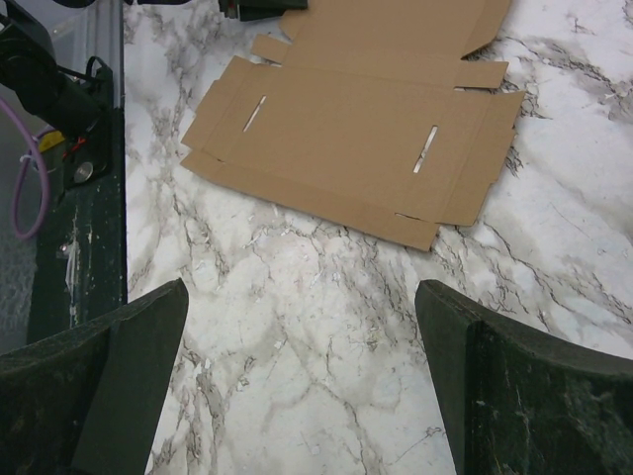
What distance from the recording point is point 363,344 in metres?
0.296

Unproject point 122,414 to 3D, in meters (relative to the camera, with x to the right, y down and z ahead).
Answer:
(-0.050, 0.045, 0.099)

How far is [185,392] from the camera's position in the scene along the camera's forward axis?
33.2cm

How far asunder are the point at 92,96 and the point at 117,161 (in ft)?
0.423

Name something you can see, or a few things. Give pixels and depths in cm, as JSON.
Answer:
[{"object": "sheet", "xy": [347, 130], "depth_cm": 37.6}]

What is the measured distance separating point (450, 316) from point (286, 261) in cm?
24.0

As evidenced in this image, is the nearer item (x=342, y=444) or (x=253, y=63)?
(x=342, y=444)

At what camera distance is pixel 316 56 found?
0.429 meters

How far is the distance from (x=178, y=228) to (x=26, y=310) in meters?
0.207

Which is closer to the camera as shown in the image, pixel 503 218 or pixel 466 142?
pixel 503 218

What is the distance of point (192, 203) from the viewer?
1.347 ft

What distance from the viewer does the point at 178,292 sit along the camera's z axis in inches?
5.51

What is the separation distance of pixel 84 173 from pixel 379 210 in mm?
378

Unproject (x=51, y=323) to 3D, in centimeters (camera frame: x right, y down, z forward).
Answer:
(-28.5, 9.0, 41.2)

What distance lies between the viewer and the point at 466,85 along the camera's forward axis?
349 mm

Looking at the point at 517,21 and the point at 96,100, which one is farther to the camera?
the point at 96,100

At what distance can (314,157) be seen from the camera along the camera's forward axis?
37.7 centimetres

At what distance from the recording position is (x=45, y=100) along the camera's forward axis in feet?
1.458
